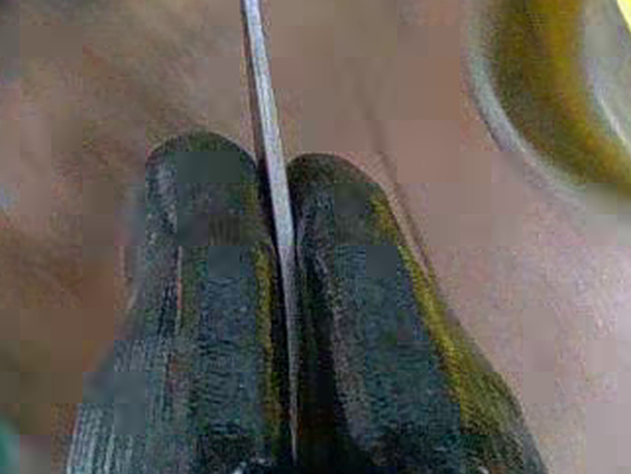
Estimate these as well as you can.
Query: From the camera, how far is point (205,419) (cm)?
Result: 5.8
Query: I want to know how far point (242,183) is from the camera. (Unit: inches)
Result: 3.3
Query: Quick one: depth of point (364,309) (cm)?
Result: 6.8
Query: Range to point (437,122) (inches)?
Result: 10.2
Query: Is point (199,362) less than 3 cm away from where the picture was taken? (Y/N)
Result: N
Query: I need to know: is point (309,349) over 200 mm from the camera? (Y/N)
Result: N
